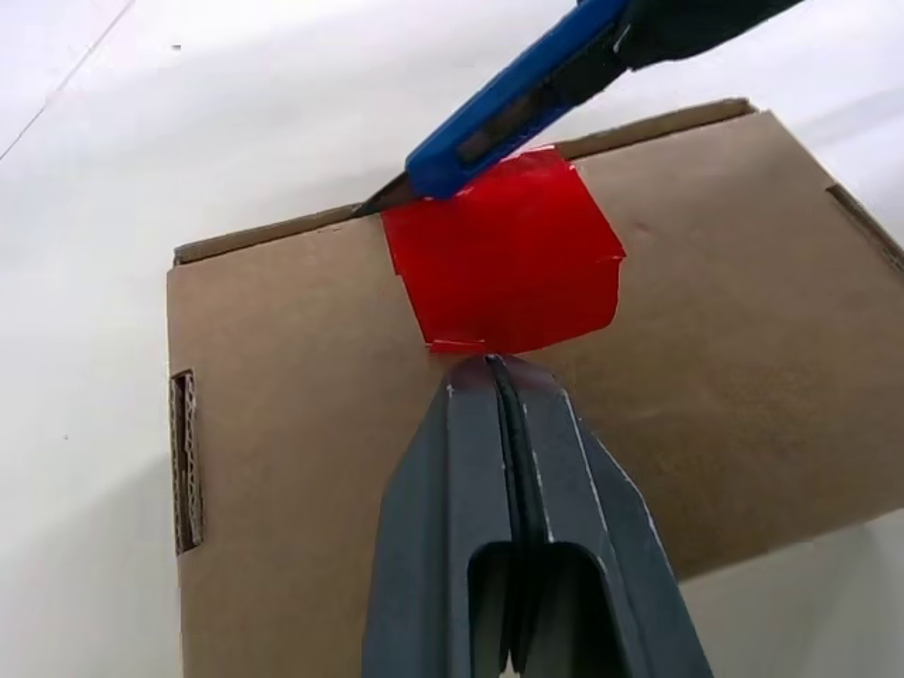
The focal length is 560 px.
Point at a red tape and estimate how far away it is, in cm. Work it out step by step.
Position in the image: (506, 264)
Edge pixels: (412, 303), (606, 221)
Apparent size = √((606 - 412)² + (303 - 221)²) = 211 px
Physical size ≈ 4.7 cm
Distance = focal length · physical size / apparent size = 560 · 4.7 / 211 = 12.5 cm
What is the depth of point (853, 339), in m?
0.11
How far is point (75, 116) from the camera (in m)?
0.27
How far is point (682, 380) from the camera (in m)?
0.11
